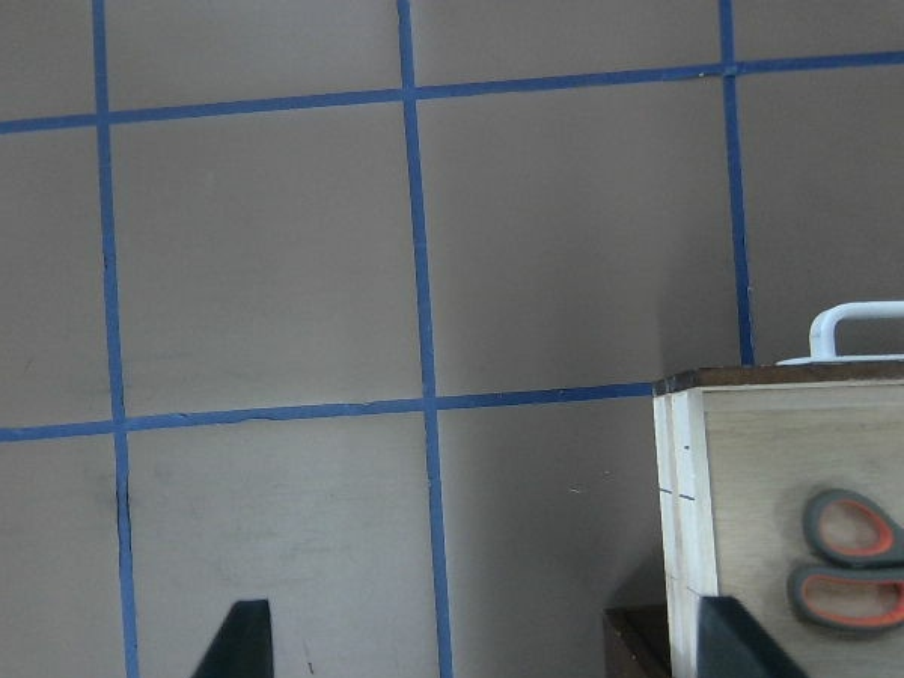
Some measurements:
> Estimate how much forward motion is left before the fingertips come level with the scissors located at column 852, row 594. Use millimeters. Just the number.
225
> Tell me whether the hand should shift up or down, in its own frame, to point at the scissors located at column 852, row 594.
down
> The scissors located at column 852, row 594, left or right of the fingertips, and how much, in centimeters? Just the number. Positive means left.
-23
